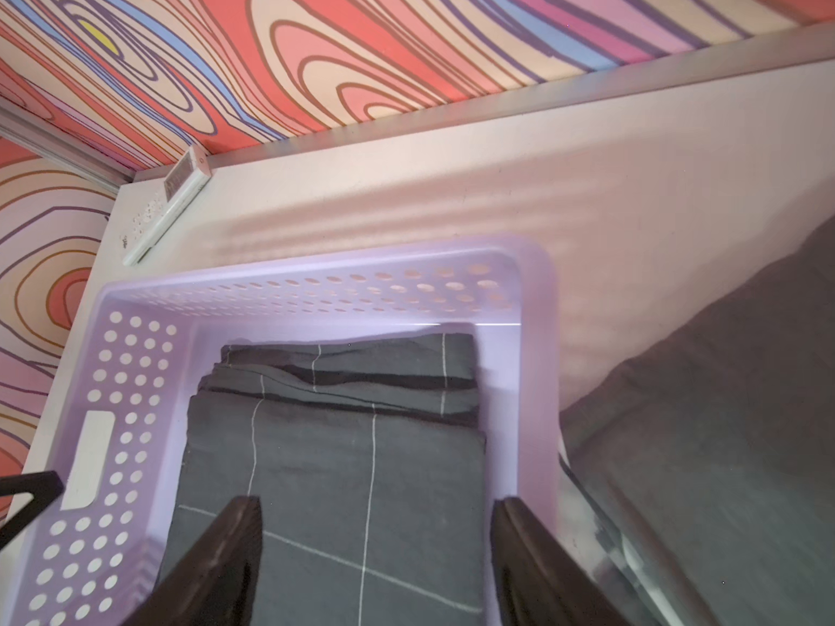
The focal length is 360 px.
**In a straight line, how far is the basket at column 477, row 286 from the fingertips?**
It's 10.0 centimetres.

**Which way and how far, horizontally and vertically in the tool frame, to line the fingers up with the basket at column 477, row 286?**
The gripper should go 4.0 centimetres right and 2.5 centimetres up.

